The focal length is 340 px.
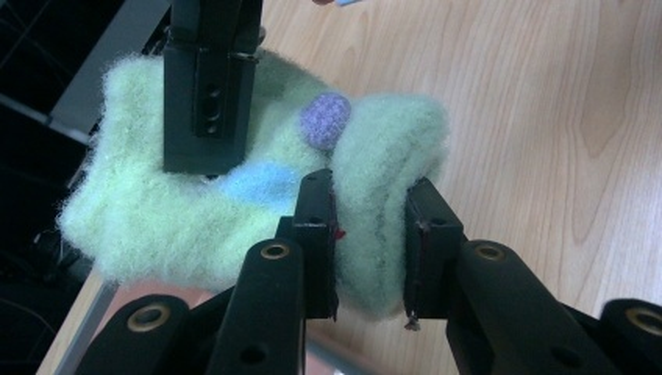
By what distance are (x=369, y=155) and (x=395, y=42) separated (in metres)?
0.286

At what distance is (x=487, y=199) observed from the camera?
236 millimetres

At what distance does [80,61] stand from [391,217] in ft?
5.885

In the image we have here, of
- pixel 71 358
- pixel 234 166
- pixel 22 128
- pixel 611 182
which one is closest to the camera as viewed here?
pixel 234 166

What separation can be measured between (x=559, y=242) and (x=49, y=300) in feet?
5.505

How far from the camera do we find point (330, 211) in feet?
0.260

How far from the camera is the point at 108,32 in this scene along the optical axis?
54.48 inches

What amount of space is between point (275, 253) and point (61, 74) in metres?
1.780

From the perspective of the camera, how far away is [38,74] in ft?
4.329

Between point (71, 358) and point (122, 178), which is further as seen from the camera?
point (71, 358)

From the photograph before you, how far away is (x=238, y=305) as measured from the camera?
5.4cm

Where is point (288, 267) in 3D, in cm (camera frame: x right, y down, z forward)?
(-0.8, 1.5, 6.4)

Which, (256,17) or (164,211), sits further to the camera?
(164,211)

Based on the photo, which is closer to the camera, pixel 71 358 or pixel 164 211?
pixel 164 211

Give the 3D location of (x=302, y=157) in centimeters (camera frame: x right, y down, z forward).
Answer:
(-0.9, -0.9, 10.1)

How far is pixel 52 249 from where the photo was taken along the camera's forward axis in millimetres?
1408

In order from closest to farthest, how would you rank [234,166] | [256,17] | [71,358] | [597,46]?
[256,17] < [234,166] < [597,46] < [71,358]

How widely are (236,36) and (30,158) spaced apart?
1.620m

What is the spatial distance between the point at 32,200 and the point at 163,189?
1.617 meters

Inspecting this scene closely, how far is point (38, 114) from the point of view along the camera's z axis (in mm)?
1249

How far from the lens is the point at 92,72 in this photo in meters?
1.366

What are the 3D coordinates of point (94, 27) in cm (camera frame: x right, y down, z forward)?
(-100.3, -68.1, 142.4)

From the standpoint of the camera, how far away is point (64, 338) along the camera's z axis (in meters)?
0.389
